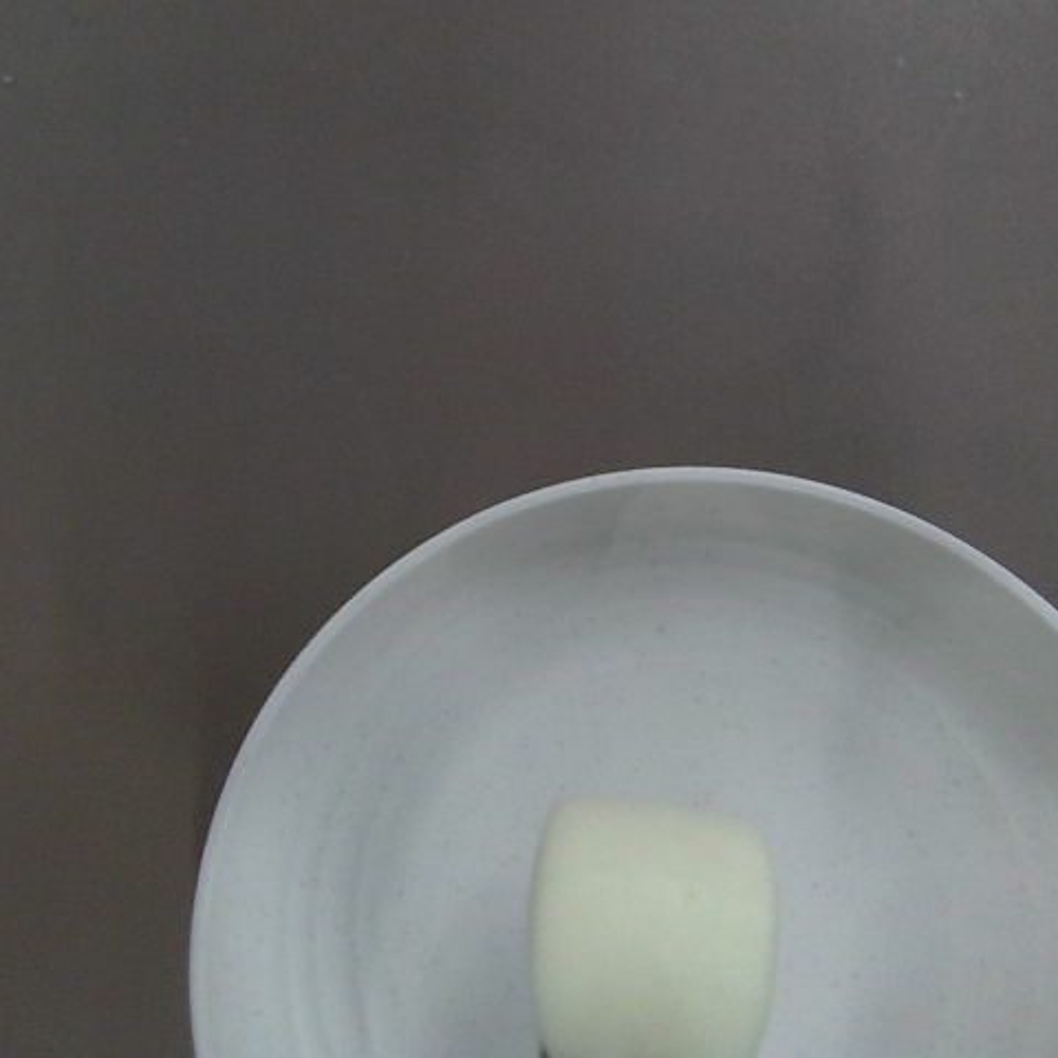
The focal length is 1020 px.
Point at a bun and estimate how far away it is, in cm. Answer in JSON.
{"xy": [651, 922], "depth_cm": 14.7}
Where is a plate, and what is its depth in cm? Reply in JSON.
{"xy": [391, 750], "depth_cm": 21.0}
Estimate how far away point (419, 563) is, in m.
0.196
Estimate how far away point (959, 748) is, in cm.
20.6
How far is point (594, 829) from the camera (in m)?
0.158
